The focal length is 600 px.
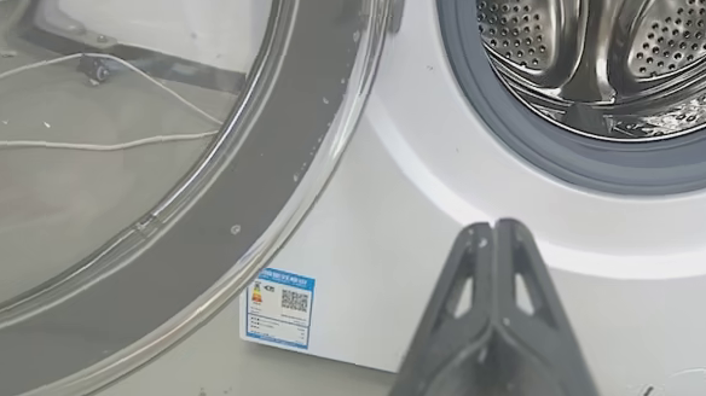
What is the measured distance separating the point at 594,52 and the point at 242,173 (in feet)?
2.060

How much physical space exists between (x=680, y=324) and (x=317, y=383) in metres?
0.397

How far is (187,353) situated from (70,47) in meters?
0.501

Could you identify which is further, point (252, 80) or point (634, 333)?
point (634, 333)

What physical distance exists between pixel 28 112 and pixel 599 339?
50.3cm

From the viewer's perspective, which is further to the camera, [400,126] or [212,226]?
[400,126]

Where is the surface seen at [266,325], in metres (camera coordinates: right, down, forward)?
(-0.089, 0.136, 0.673)

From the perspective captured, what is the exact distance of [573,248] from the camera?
0.528 meters

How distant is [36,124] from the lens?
0.284m

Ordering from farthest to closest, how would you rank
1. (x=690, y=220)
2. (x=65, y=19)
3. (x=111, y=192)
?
1. (x=690, y=220)
2. (x=111, y=192)
3. (x=65, y=19)

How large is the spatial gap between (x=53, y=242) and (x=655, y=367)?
537mm

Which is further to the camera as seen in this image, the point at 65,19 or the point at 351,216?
the point at 351,216

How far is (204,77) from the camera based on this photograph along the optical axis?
325 mm

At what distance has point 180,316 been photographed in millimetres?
327

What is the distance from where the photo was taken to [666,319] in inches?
20.86

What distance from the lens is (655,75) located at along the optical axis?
77.1 cm

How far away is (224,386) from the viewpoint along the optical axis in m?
0.685

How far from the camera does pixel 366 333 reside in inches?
25.30

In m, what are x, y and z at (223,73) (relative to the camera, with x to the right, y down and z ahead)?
(-0.064, -0.064, 0.328)

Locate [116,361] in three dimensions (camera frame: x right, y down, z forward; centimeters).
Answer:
(-10.5, 7.5, 30.4)

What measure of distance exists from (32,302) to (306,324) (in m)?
0.370

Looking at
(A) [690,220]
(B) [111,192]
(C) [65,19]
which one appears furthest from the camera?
(A) [690,220]

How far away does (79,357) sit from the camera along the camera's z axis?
300mm
